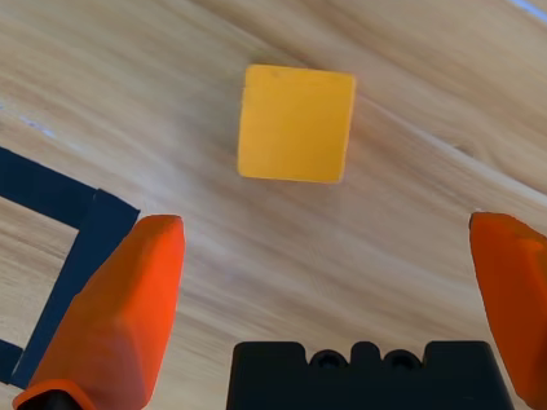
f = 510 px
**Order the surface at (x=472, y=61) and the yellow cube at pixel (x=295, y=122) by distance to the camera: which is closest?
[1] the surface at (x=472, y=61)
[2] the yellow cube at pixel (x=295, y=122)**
[2] the yellow cube at pixel (x=295, y=122)

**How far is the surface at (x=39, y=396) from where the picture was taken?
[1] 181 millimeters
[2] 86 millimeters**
[2] 86 millimeters

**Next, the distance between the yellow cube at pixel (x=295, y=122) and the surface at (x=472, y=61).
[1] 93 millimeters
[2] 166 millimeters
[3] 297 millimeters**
[1] 93 millimeters

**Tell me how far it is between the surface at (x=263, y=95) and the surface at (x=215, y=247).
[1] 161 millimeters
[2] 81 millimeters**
[2] 81 millimeters

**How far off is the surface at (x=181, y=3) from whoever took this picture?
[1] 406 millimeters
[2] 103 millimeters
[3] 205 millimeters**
[3] 205 millimeters

